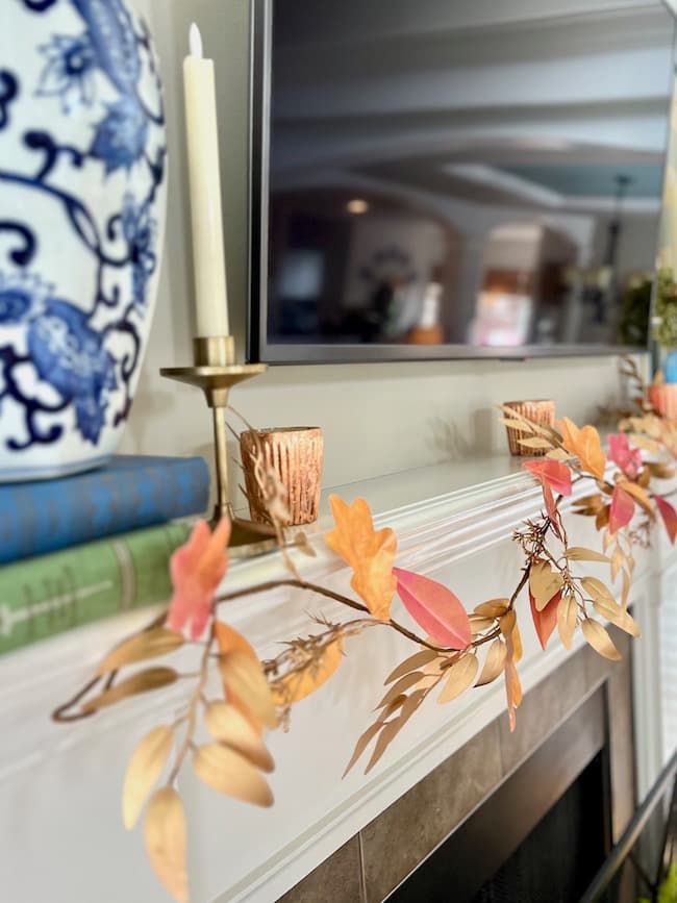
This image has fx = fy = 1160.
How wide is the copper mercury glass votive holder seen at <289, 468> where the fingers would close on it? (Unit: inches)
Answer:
2.5 inches
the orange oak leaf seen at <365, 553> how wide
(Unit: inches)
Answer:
1.6 inches
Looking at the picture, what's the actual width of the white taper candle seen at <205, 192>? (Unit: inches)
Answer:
0.7 inches
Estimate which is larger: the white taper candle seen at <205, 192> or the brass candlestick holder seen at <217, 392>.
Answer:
the white taper candle
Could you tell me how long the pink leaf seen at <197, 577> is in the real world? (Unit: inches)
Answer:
2.8 inches
